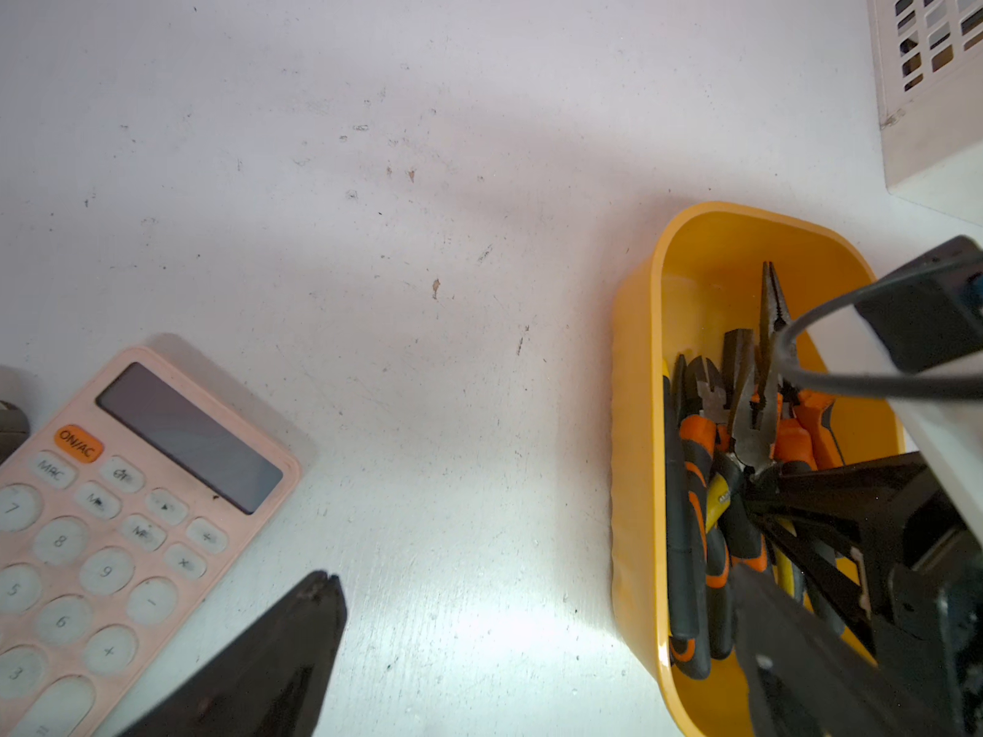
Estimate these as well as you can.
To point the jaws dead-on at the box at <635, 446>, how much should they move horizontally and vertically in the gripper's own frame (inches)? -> Move 2.1 in right and 1.5 in down.
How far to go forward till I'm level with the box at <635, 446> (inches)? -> Looks like 4.0 in.
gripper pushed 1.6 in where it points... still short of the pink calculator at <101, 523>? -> Yes
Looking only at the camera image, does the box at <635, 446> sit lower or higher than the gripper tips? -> The box at <635, 446> is higher in the camera image.
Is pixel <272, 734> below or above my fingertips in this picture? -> In the picture, pixel <272, 734> is below the fingertips.
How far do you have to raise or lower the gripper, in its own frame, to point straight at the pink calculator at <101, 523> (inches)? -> You'd move 1.5 in down.
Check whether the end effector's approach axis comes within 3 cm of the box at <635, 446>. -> No
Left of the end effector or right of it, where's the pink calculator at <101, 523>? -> Hmm, left.
